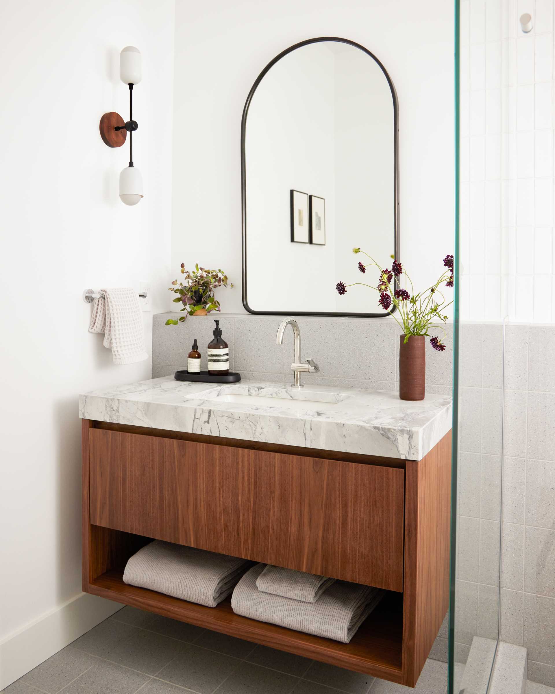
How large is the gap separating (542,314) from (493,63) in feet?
2.67

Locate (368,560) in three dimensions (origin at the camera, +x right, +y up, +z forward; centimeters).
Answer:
(22, -52, 135)

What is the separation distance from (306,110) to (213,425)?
118cm

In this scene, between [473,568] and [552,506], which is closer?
[473,568]

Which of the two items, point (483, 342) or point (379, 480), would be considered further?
point (379, 480)

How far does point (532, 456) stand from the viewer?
164 centimetres

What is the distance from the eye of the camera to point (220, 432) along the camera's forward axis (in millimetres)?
1521

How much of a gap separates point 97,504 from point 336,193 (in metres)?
1.29

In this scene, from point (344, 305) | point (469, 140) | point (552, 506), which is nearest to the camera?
point (469, 140)

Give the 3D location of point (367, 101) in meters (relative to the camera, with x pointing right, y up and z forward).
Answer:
(0.30, 0.82, 1.86)

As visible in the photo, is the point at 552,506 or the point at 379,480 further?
the point at 552,506

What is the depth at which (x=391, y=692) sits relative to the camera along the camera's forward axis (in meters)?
1.62

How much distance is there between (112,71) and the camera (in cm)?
198

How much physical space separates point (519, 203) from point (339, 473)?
79cm

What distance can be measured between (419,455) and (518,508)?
2.00 ft

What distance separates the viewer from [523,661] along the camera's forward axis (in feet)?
5.20

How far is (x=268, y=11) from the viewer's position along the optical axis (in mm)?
2057

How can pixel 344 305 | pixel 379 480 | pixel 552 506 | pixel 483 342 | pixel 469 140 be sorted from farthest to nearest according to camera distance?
pixel 344 305 > pixel 552 506 > pixel 379 480 > pixel 483 342 > pixel 469 140

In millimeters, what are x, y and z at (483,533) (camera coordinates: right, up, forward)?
(400, -362, 1077)

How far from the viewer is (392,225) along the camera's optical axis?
184 centimetres

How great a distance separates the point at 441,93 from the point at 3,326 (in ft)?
5.00

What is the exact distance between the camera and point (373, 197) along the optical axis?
1.86m

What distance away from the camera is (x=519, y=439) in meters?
1.65
